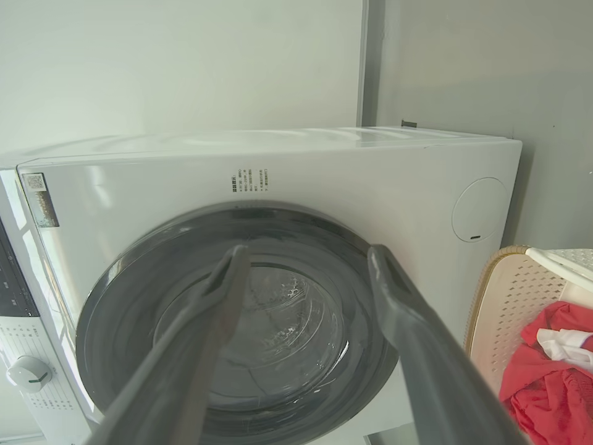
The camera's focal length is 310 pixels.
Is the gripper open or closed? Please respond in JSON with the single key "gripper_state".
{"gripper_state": "open"}
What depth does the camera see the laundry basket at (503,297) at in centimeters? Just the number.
40.7
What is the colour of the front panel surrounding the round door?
White
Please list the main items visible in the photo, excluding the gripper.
Washing machine, basket, red and white fabric
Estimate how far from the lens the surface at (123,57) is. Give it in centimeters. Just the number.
84.7
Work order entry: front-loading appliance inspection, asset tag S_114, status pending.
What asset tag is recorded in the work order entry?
S_114
